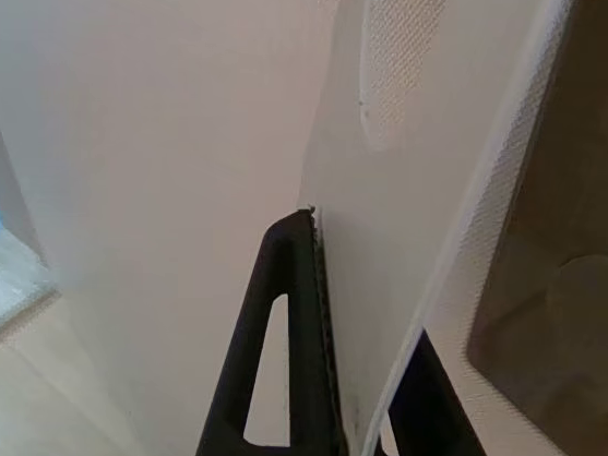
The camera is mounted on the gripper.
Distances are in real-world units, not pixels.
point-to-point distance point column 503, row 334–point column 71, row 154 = 20.2 inches
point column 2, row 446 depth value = 43.2 inches
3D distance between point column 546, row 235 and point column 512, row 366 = 1.9 inches
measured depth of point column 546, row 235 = 6.5 inches
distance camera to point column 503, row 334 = 7.6 inches
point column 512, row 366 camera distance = 7.7 inches
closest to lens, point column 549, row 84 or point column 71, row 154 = point column 549, row 84
